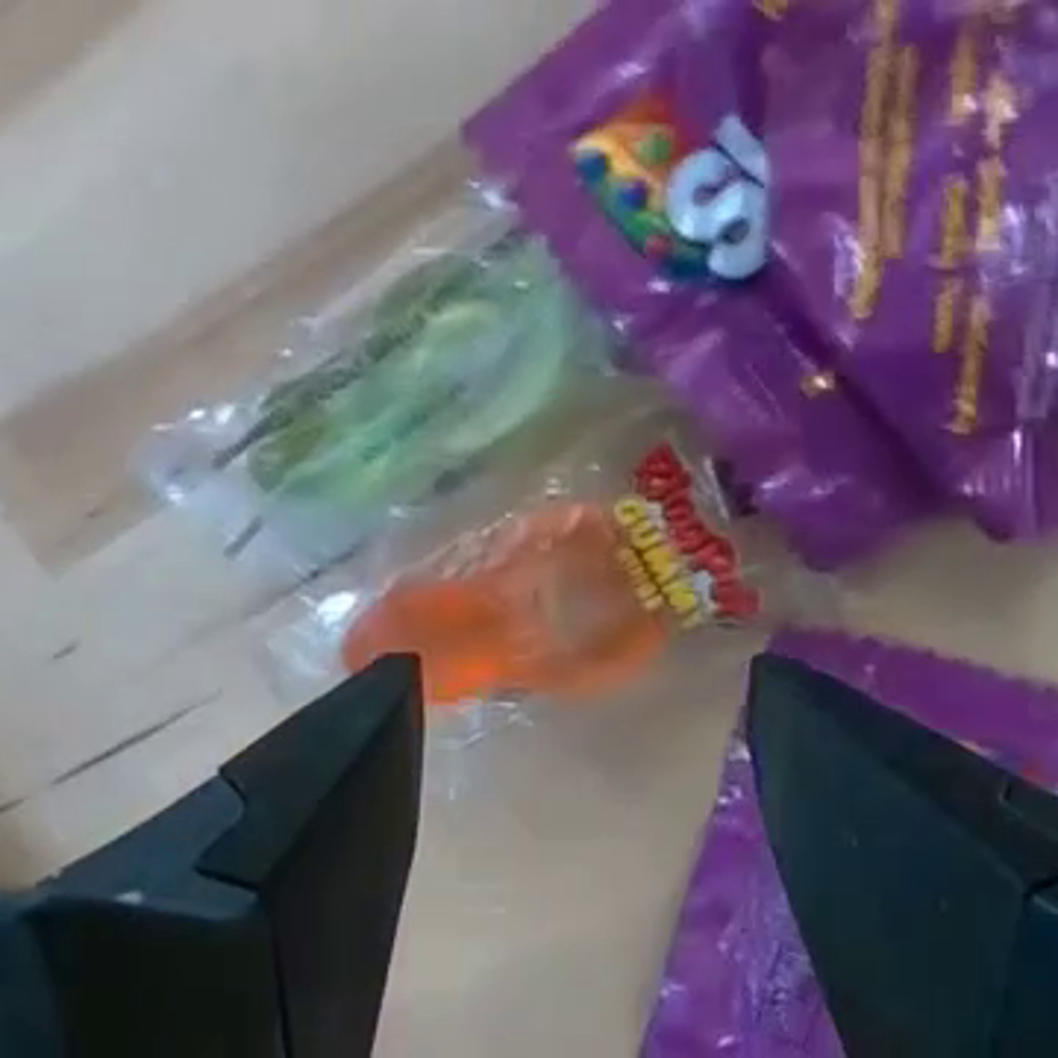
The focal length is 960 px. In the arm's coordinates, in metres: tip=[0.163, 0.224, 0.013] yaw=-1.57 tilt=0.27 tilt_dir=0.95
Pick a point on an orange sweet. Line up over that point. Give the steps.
Orange sweet: pixel (536, 603)
Where the gripper would land: (615, 662)
Gap right in the picture ≈ -0.010 m
Gap up in the picture ≈ 0.008 m
Picture right, in the arm's axes = (cos(yaw), sin(yaw)) = (cos(-1.57), sin(-1.57)) = (0.001, -1.000)
Picture up, in the arm's axes = (-sin(yaw), cos(yaw)) = (1.000, 0.001)
Move = gap right × picture right + gap up × picture up = -0.010 × (0.001, -1.000) + 0.008 × (1.000, 0.001) = (0.008, 0.010) m
Goal = tip + move = (0.163, 0.224) + (0.008, 0.010) = (0.171, 0.234) m
Distance to move = √(0.008² + 0.010²) = 0.013 m
Lined up already (within 0.02 m)? 0.013 < 0.02, so yes
